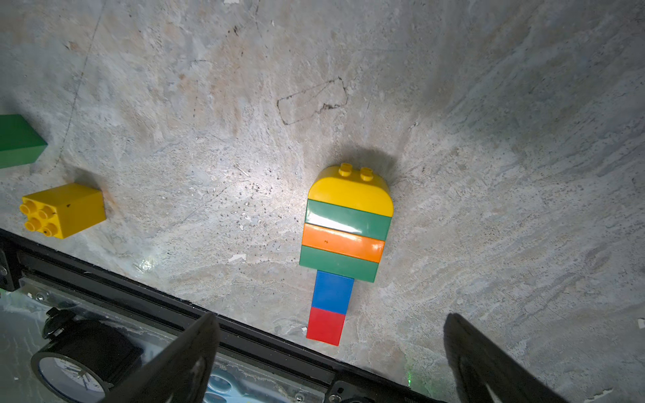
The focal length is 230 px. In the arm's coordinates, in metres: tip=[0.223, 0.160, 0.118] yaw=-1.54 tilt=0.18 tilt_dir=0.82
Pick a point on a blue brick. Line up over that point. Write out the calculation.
Blue brick: at (332, 290)
Where the gripper would land: (343, 231)
Gap right in the image ~ -0.008 m
Gap up in the image ~ -0.054 m
Image right, in the arm's axes = (cos(yaw), sin(yaw)) = (cos(-1.54), sin(-1.54)) = (0.031, -1.000)
Image up, in the arm's axes = (-sin(yaw), cos(yaw)) = (1.000, 0.031)
Move = gap right * image right + gap up * image up = -0.008 * (0.031, -1.000) + (-0.054) * (1.000, 0.031) = (-0.054, 0.006) m
Target = tip + move = (0.223, 0.160) + (-0.054, 0.006) = (0.169, 0.166) m
Length of the move = sqrt((-0.054)**2 + 0.006**2) = 0.054 m
Lined up before moving (within 0.02 m)? 0.054 >= 0.02, so no
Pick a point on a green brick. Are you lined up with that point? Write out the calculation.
Green brick: at (348, 220)
Where the gripper would land: (343, 231)
Gap right in the image ~ 0.003 m
Gap up in the image ~ 0.009 m
Image right, in the arm's axes = (cos(yaw), sin(yaw)) = (cos(-1.54), sin(-1.54)) = (0.031, -1.000)
Image up, in the arm's axes = (-sin(yaw), cos(yaw)) = (1.000, 0.031)
Move = gap right * image right + gap up * image up = 0.003 * (0.031, -1.000) + 0.009 * (1.000, 0.031) = (0.009, -0.003) m
Target = tip + move = (0.223, 0.160) + (0.009, -0.003) = (0.232, 0.157) m
Length of the move = sqrt(0.009**2 + (-0.003)**2) = 0.009 m
Lined up (within 0.02 m)? 0.009 < 0.02, so yes
